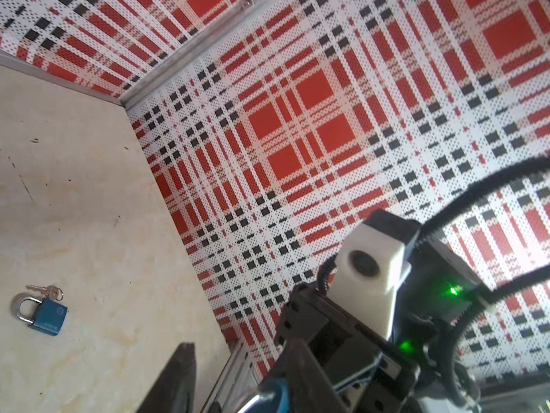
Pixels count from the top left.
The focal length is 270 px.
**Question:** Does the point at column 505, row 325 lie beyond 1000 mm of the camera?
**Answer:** No

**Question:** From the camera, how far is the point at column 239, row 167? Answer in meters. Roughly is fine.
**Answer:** Approx. 0.74 m

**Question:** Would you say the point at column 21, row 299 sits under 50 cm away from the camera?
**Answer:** Yes

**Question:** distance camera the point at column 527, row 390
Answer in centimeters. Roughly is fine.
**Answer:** Approx. 66 cm

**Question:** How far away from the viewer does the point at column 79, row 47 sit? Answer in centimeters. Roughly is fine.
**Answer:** Approx. 54 cm

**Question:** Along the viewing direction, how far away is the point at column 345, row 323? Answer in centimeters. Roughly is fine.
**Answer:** Approx. 21 cm

